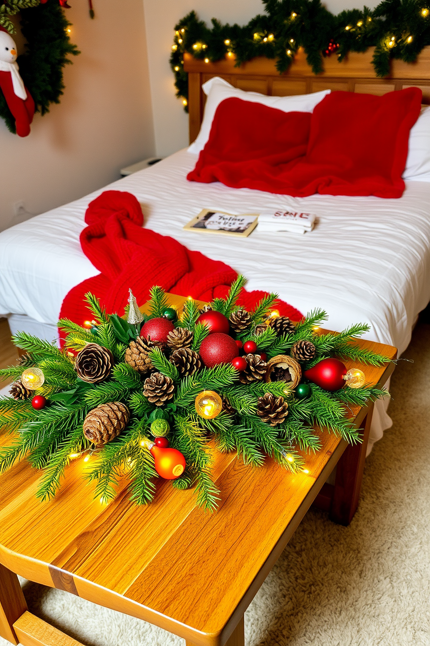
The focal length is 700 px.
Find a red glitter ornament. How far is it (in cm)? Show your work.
Pixel: (218, 349)
Endpoints: (200, 355), (235, 344)
Apparent span = sqrt((235 - 200)^2 + (355 - 344)^2) = 37 px
Real span: about 8.0 cm
Distance from the camera = focal length * real span / apparent span = 700 * 8.0 / 37 = 151.4 cm
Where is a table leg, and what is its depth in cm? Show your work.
Pixel: (350, 477)
Endpoints: (338, 522), (372, 405)
Apparent span = sqrt((372 - 338)^2 + (522 - 405)^2) = 122 px
Real span: about 32.8 cm
Distance from the camera = focal length * real span / apparent span = 700 * 32.8 / 122 = 188.2 cm
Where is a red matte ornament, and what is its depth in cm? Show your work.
Pixel: (327, 374)
Endpoints: (304, 374), (345, 373)
Apparent span = sqrt((345 - 304)^2 + (374 - 373)^2) = 41 px
Real span: about 8.9 cm
Distance from the camera = focal length * real span / apparent span = 700 * 8.9 / 41 = 152.0 cm
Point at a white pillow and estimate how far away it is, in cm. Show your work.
Pixel: (228, 90)
Endpoints: (205, 111), (329, 92)
Apparent span = sqrt((329 - 205)^2 + (111 - 92)^2) = 125 px
Real span: about 59.5 cm
Distance from the camera = focal length * real span / apparent span = 700 * 59.5 / 125 = 333.2 cm
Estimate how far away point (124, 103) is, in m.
3.860
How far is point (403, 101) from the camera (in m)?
2.880
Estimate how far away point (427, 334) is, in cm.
284.8
